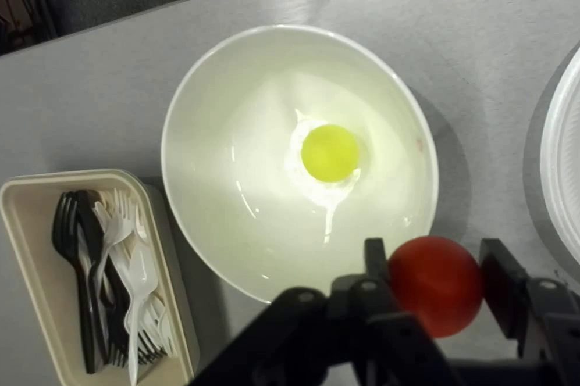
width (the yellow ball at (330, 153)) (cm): 4
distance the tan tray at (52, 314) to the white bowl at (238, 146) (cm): 26
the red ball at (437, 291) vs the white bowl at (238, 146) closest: red ball
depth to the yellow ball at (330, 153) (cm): 29
